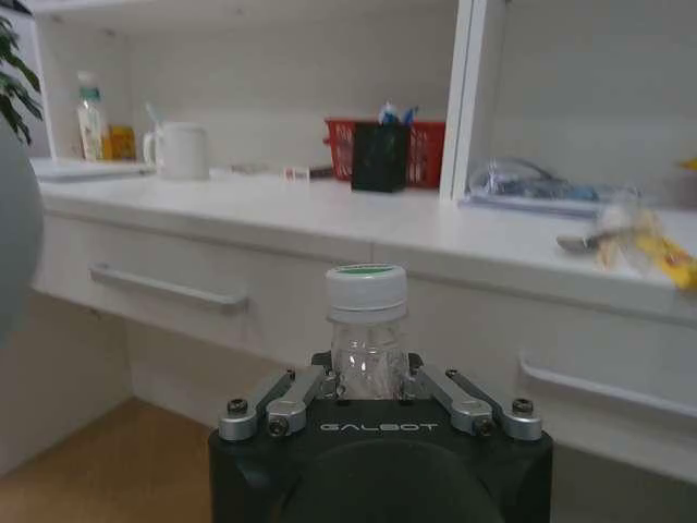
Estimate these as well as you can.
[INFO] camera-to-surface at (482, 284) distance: 34.2 centimetres
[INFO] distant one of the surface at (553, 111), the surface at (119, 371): the surface at (119, 371)
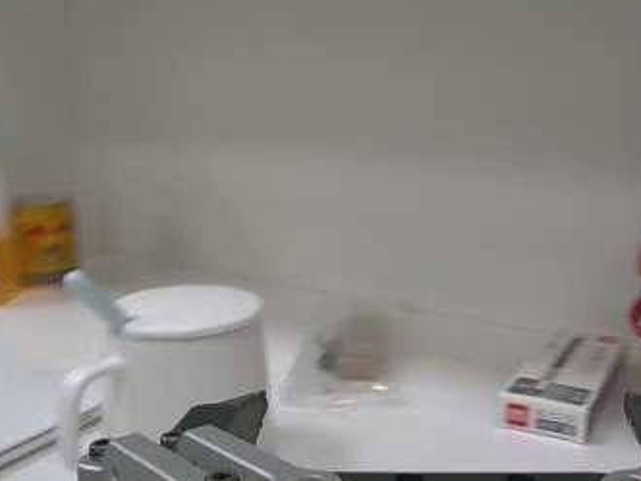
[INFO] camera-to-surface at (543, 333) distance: 64.5 centimetres
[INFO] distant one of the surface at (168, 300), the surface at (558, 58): the surface at (558, 58)
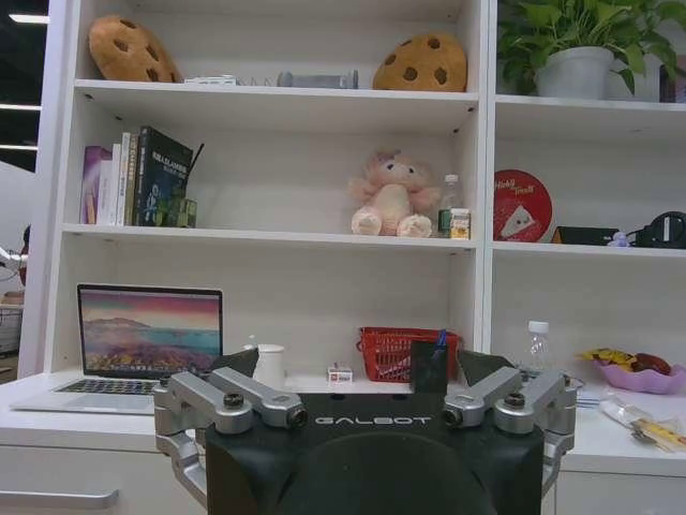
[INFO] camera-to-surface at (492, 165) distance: 96.8 centimetres
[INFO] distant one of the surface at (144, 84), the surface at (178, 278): the surface at (178, 278)
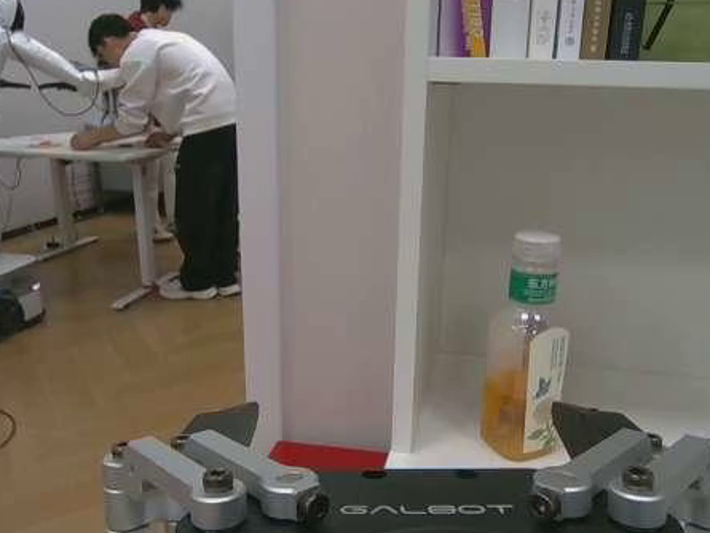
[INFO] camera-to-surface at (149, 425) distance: 202.9 centimetres
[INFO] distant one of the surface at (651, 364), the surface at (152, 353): the surface at (152, 353)
